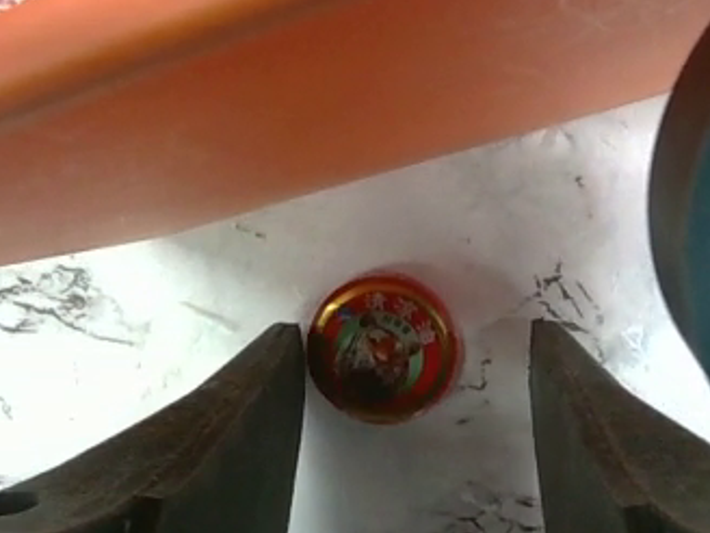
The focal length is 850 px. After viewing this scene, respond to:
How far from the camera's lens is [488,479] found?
15.3 cm

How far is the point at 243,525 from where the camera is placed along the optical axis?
105 millimetres

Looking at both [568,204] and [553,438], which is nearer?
[553,438]

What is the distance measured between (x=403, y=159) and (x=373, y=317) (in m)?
0.03

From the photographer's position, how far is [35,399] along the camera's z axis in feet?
0.54

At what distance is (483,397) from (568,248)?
3.1 cm

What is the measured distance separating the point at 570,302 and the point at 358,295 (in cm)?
3.7

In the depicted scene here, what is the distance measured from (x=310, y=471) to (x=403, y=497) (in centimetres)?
1.8

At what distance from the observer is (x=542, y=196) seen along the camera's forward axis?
0.480ft

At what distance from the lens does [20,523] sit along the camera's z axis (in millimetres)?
73

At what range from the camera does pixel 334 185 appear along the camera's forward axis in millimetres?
146

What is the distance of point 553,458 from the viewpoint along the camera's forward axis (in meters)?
0.12

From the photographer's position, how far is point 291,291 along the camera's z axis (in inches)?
6.09

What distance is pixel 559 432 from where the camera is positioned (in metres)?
0.11

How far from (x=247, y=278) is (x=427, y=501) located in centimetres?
5.2

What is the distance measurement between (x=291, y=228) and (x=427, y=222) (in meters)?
0.02

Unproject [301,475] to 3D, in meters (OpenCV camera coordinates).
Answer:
(-0.009, 0.038, 0.158)

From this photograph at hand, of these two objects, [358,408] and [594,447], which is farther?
[358,408]

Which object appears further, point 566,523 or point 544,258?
point 544,258

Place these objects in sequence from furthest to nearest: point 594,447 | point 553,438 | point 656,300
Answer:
point 656,300 > point 553,438 > point 594,447

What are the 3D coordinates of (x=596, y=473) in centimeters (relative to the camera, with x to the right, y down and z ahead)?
(2.4, 2.0, 8.3)

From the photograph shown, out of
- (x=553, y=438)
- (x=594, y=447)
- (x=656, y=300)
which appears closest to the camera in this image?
(x=594, y=447)

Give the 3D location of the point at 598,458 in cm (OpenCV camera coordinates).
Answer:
(2.5, 2.0, 8.6)
